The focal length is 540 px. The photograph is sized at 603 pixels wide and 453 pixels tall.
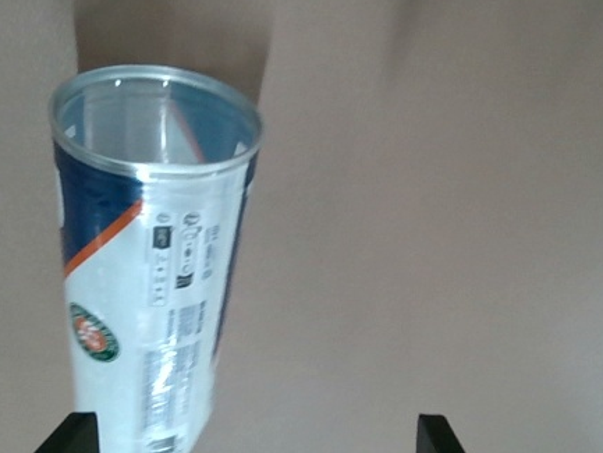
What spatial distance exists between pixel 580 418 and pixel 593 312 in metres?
0.15

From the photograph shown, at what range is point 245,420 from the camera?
0.39 m

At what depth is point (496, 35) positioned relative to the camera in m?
0.23

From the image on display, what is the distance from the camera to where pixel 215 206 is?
188 millimetres

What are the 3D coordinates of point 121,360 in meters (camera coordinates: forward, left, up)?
(0.225, 0.076, -0.057)

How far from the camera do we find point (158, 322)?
0.693 feet

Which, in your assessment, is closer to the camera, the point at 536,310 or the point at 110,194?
the point at 110,194

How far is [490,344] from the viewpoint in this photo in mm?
375

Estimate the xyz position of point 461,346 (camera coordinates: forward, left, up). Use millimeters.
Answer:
(372, -110, -83)

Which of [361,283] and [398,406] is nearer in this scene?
[361,283]

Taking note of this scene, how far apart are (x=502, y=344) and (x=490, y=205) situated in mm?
131

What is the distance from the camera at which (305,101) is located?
9.40 inches

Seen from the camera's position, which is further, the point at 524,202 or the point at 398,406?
the point at 398,406

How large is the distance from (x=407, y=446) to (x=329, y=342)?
16.7 cm

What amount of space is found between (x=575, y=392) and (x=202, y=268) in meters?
0.37

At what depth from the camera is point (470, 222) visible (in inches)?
11.77

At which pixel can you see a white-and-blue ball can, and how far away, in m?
(156, 290), 0.200 m

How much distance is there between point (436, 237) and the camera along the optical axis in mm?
303
